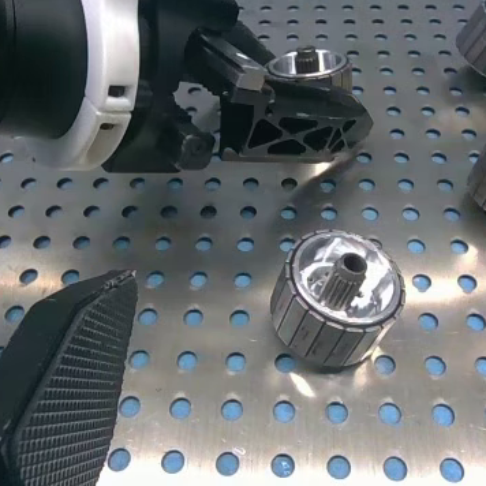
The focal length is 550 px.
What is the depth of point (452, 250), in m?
0.21
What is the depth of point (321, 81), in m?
0.23
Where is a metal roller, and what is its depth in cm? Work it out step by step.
Position in the image: (339, 291)
Edges: (305, 360), (366, 239)
Size in pixels = sqrt((366 - 305)^2 + (360 - 239)^2) = 136 px
True size: about 4.5 cm
Distance from the camera = focal length * true size / size in pixels = 550 * 4.5 / 136 = 18.2 cm
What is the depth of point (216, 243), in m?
0.22
